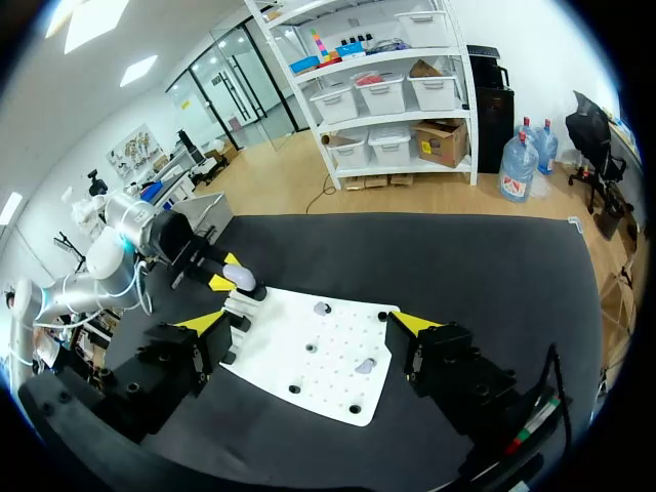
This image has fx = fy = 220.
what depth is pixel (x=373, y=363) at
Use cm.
Somewhere near 21.5 cm.

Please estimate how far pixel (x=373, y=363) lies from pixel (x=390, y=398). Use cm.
It comes to 4.9 cm.

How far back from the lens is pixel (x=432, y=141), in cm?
I'd say 122.6 cm.

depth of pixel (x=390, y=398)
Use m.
Depth: 0.185 m.

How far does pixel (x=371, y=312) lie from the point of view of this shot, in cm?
Its depth is about 26.5 cm.

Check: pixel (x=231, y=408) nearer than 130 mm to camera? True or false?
false

